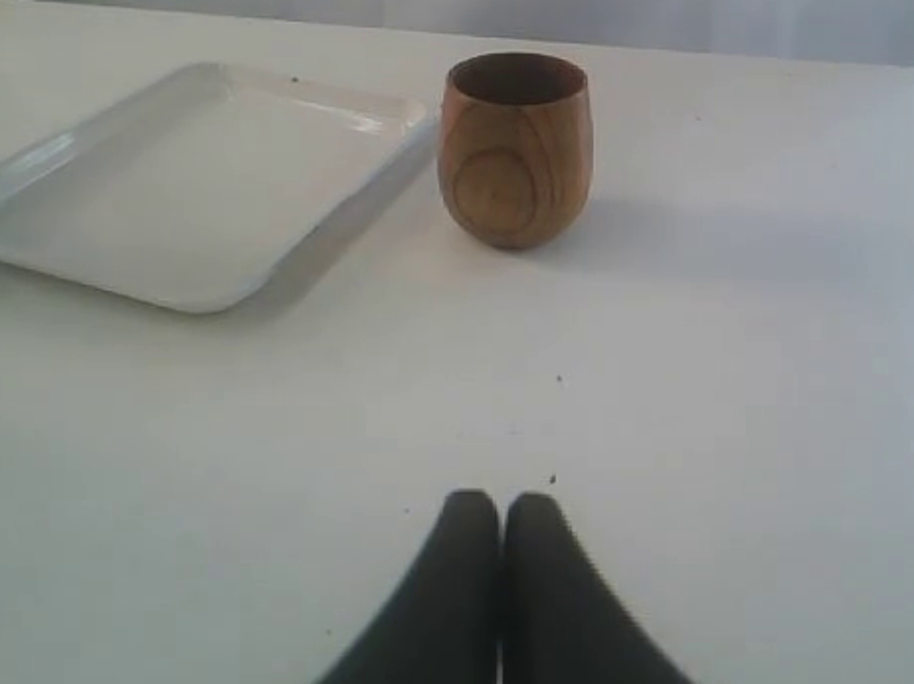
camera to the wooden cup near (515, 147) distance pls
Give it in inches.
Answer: Roughly 17.5 inches.
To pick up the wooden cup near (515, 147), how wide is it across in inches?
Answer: Roughly 2.8 inches.
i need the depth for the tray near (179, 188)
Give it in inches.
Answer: Roughly 20.9 inches.
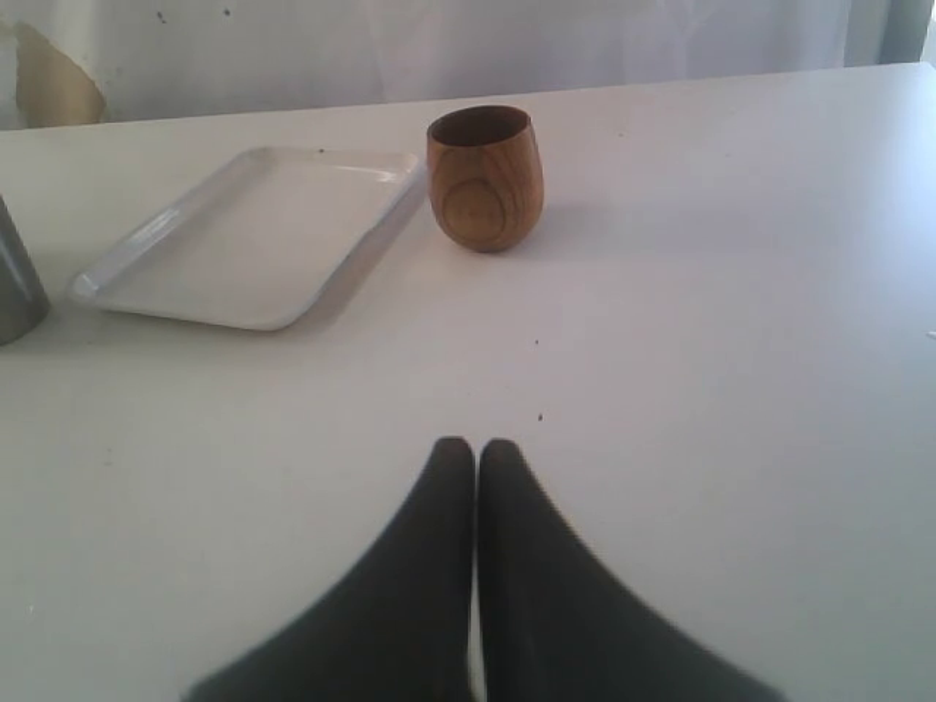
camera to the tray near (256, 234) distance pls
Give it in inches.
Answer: Roughly 21.5 inches.
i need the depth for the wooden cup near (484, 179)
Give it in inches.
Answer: Roughly 17.4 inches.
